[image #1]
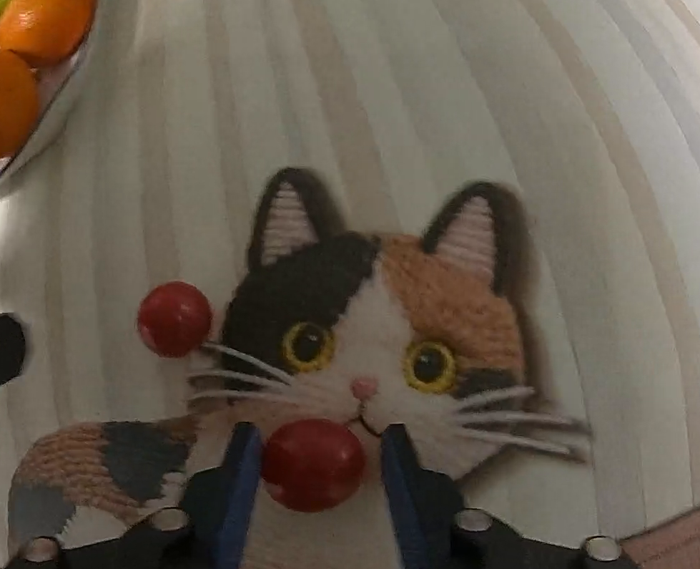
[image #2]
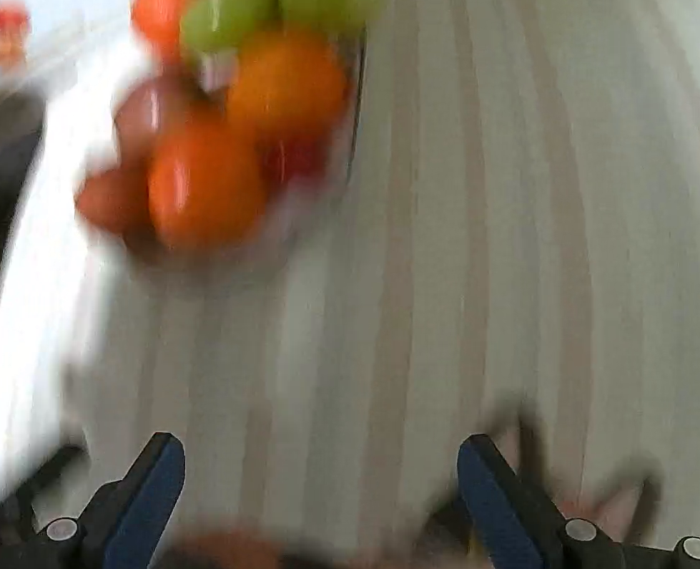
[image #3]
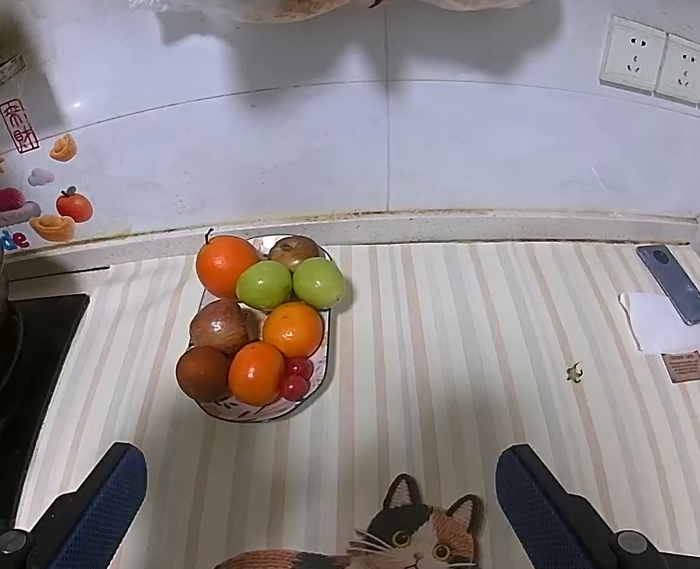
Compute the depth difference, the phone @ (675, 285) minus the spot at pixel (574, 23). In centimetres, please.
14.1 cm.
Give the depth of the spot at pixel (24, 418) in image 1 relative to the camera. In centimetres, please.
15.7 cm.
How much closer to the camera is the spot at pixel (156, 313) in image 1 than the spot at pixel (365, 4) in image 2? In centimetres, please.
7.6 cm.
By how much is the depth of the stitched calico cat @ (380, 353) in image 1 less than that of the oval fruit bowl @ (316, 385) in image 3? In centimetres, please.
28.8 cm.
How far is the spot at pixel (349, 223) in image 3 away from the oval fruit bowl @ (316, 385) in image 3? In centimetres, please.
23.9 cm.
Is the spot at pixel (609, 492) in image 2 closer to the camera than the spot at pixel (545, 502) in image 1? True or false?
False.
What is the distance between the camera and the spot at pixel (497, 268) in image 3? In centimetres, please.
56.0 cm.
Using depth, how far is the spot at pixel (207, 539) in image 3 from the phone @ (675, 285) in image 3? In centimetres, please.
67.7 cm.
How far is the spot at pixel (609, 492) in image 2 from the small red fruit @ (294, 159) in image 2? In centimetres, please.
20.4 cm.
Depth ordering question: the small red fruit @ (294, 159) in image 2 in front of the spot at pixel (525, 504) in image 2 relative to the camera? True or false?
False.
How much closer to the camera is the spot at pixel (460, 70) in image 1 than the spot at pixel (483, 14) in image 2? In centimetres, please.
7.0 cm.
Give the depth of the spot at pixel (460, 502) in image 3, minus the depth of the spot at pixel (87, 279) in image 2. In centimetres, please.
10.2 cm.
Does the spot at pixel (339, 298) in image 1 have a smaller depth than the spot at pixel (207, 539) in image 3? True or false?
True.
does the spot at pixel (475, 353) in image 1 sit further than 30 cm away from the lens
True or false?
False.
